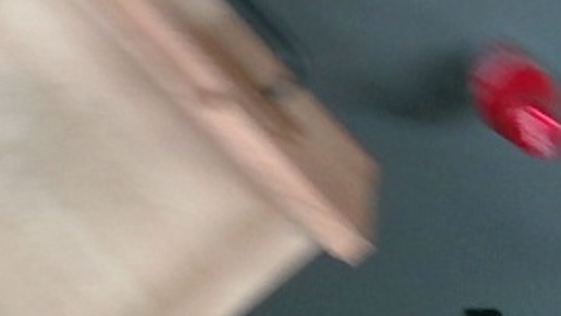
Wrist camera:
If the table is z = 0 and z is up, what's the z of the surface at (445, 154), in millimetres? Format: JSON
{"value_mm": 0}

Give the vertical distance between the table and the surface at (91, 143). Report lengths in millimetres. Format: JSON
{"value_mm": 258}

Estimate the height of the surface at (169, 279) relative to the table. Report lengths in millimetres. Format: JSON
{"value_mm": 264}

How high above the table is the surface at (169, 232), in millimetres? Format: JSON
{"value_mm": 262}

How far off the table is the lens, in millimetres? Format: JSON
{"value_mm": 642}

